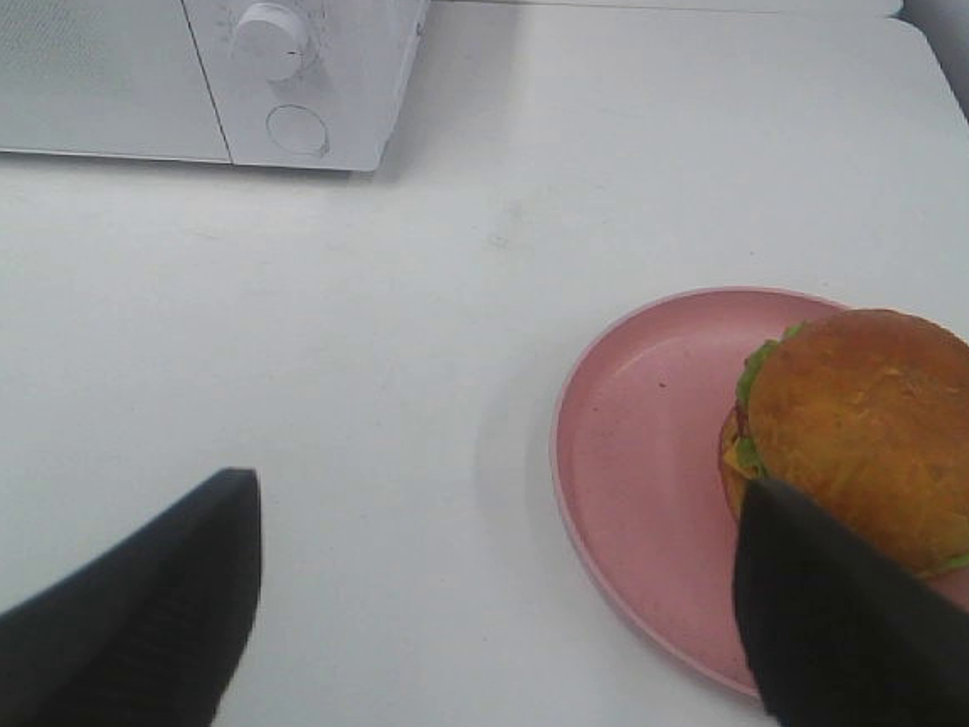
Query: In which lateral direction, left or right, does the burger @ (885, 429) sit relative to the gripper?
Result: It's right for the burger @ (885, 429).
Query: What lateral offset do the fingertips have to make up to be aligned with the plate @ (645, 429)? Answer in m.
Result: Something like 0.072 meters to the right.
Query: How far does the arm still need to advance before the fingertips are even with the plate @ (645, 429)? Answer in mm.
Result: About 258 millimeters, forward only.
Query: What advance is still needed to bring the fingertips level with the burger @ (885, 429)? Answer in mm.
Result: Approx. 150 millimeters.
